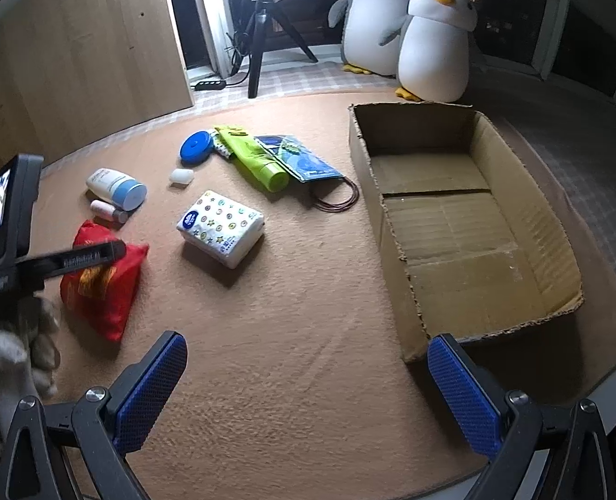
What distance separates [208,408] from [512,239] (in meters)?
0.326

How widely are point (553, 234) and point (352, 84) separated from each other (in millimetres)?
394

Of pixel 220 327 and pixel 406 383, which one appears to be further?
pixel 220 327

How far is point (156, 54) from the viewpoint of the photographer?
35.3cm

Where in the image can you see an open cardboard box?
(366, 147)

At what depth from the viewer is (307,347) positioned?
0.214 meters

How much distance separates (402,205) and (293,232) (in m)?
0.112

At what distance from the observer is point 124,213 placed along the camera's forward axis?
29.5cm

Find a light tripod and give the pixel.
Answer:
(258, 44)

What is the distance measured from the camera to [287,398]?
0.635 ft

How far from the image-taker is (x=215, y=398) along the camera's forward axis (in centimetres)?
19.5

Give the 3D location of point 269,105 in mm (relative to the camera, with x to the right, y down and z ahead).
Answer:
(-60, -224, 406)

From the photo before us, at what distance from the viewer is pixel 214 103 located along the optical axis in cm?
43.8

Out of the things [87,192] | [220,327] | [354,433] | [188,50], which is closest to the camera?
[354,433]

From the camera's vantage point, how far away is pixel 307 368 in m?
0.206

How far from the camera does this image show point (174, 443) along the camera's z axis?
0.568 ft

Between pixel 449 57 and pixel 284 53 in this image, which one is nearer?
pixel 449 57

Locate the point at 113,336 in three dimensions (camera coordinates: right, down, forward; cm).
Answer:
(-17.1, 7.6, 20.4)

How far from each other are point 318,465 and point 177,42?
581 millimetres
